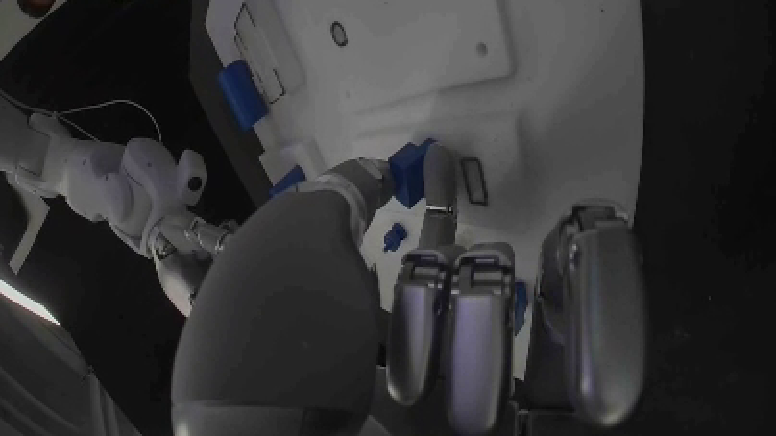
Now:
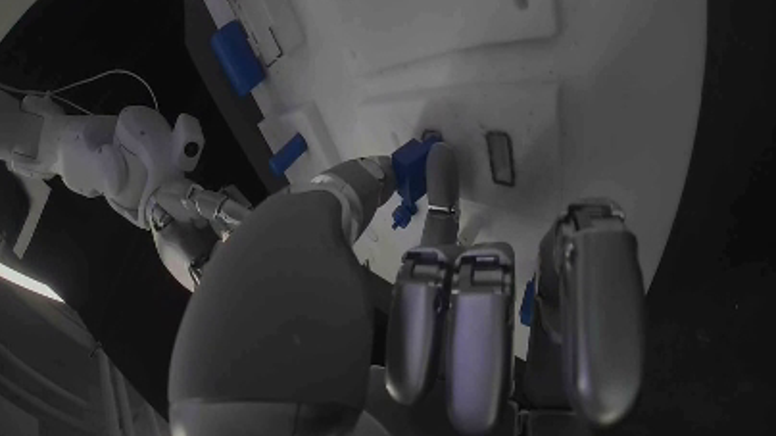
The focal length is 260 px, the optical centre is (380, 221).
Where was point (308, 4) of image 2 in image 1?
[308, 50]
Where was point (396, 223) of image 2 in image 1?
[387, 247]
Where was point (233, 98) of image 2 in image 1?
[235, 132]
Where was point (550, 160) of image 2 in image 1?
[515, 179]
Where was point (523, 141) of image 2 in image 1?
[491, 164]
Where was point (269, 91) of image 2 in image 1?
[271, 126]
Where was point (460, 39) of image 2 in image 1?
[435, 82]
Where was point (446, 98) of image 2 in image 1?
[426, 132]
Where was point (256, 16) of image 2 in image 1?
[261, 57]
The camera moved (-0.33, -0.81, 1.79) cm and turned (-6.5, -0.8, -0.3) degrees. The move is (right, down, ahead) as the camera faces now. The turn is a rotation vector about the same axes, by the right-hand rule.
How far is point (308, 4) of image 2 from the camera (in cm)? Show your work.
Same point in image 1: (308, 50)
Lens distortion: too large to triangulate
Estimated depth ≈ 14.0 cm
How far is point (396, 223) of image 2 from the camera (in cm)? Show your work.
Same point in image 1: (387, 247)
Lens distortion: small
Corrected for the turn = (387, 247) rotated by (6.5, 0.8, 0.3) degrees = (391, 217)
Parallax in y = 217 − 223 = -6 px, too small to triangulate
Estimated depth ≈ 18.8 cm
